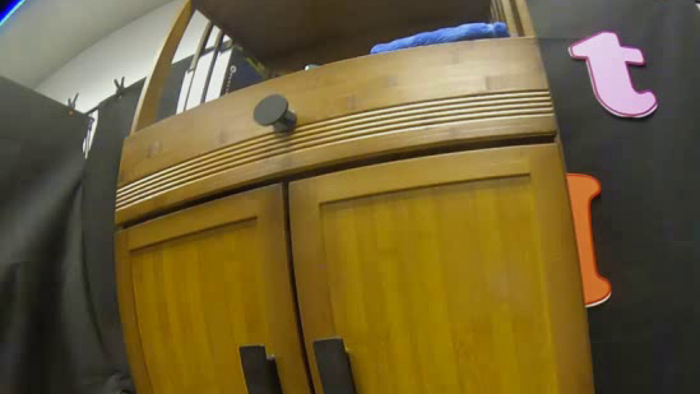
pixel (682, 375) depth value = 54.5 cm
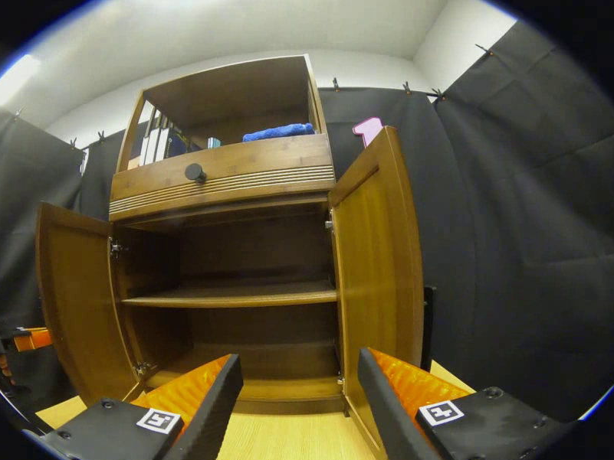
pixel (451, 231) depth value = 82.9 cm
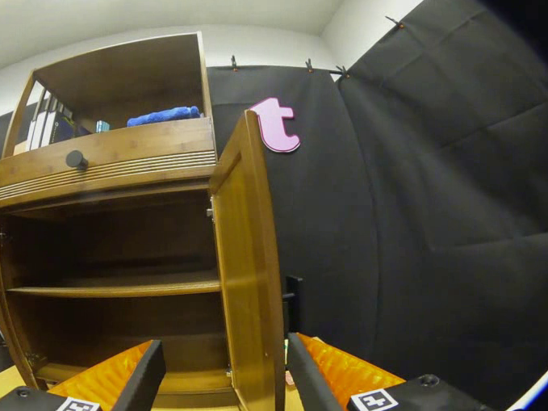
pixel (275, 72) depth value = 111.5 cm
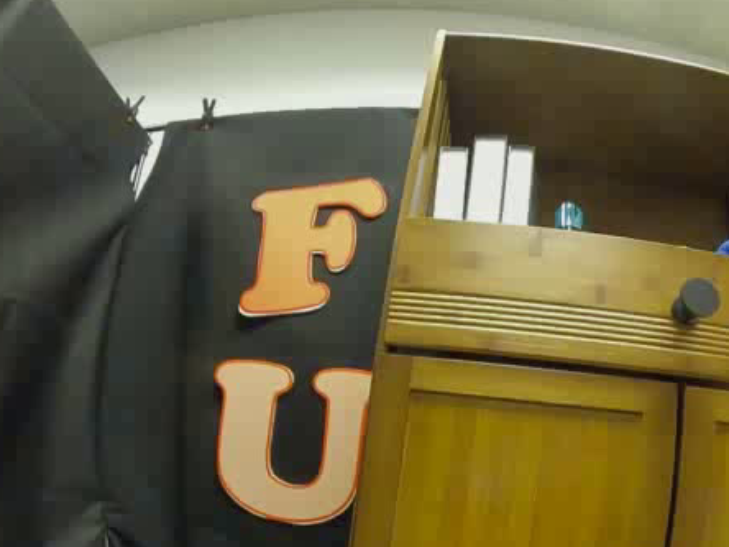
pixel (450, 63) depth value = 79.2 cm
